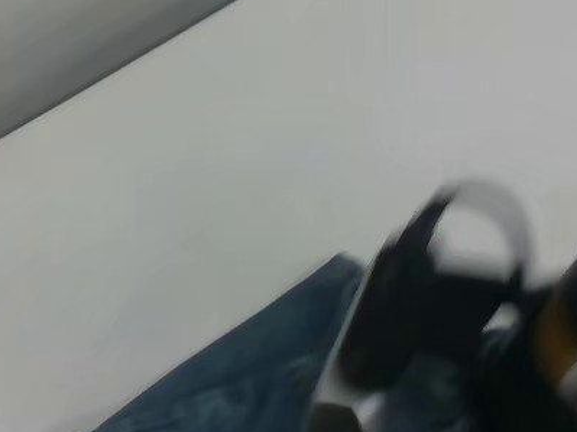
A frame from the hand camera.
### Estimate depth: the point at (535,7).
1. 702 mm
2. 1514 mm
1

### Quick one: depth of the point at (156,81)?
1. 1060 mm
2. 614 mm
2

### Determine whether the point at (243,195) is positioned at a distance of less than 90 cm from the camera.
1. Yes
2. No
1

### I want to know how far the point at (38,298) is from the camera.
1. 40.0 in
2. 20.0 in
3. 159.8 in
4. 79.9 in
2

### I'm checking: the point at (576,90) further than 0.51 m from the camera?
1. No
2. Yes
2

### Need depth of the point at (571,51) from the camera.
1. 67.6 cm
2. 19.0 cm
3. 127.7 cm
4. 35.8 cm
1

